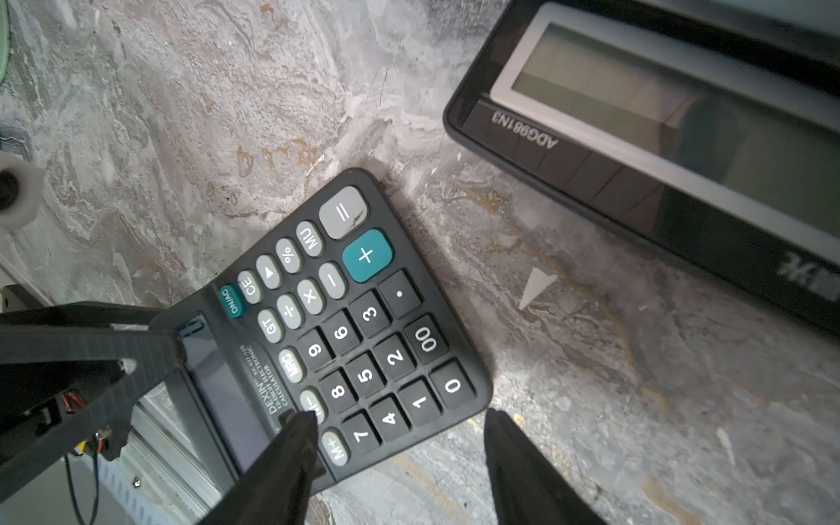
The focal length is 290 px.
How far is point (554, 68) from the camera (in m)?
0.084
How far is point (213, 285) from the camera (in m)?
0.157
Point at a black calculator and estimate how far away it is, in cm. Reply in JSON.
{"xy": [325, 327], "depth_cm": 13.6}
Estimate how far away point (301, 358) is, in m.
0.143
